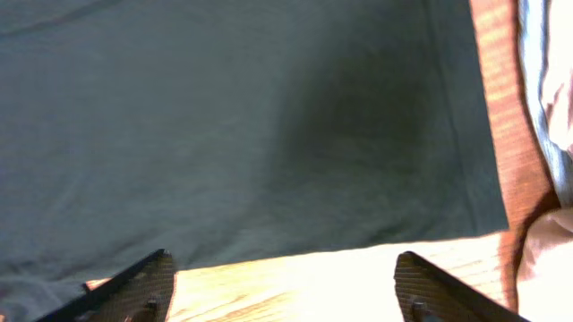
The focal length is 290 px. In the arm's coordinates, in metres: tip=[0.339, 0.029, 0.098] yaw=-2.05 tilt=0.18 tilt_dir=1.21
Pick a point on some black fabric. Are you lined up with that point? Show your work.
Black fabric: pixel (234, 131)
Going straight down, the gripper lands at: (314, 141)
Offset right in the image ≈ -0.056 m
Offset up in the image ≈ 0.003 m
Image right, in the arm's axes = (cos(yaw), sin(yaw)) = (cos(-2.05), sin(-2.05)) = (-0.461, -0.887)
Image up, in the arm's axes = (-sin(yaw), cos(yaw)) = (0.887, -0.461)
Move = offset right · image right + offset up · image up = -0.056 · (-0.461, -0.887) + 0.003 · (0.887, -0.461) = (0.028, 0.048) m
Target = tip + move = (0.339, 0.029) + (0.028, 0.048) = (0.367, 0.077) m
Distance to move = √(0.028² + 0.048²) = 0.056 m
Lined up (within 0.02 m)? 0.056 ≥ 0.02, so no
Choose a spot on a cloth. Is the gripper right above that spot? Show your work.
Cloth: pixel (546, 266)
Going straight down, the gripper lands at: (314, 141)
Offset right in the image ≈ 0.137 m
Offset up in the image ≈ -0.053 m
Image right, in the arm's axes = (cos(yaw), sin(yaw)) = (cos(-2.05), sin(-2.05)) = (-0.461, -0.887)
Image up, in the arm's axes = (-sin(yaw), cos(yaw)) = (0.887, -0.461)
Move = offset right · image right + offset up · image up = 0.137 · (-0.461, -0.887) + (-0.053) · (0.887, -0.461) = (-0.110, -0.097) m
Target = tip + move = (0.339, 0.029) + (-0.110, -0.097) = (0.229, -0.068) m
Distance to move = √((-0.110)² + (-0.097)²) = 0.147 m
Lined up (within 0.02 m)? 0.147 ≥ 0.02, so no
